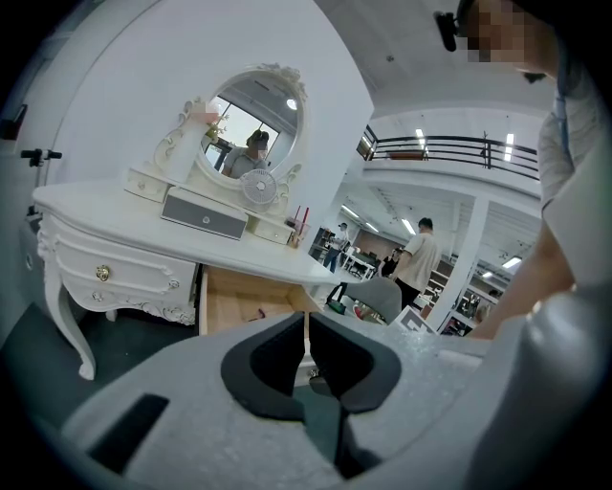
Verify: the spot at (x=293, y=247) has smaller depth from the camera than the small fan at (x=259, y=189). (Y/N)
N.
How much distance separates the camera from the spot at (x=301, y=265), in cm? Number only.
51.8
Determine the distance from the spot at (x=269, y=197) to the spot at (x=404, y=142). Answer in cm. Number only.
403.5
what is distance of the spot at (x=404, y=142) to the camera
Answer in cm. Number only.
271.1
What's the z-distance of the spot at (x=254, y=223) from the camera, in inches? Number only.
24.1
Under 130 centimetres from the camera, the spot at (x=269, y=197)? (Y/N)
Y.
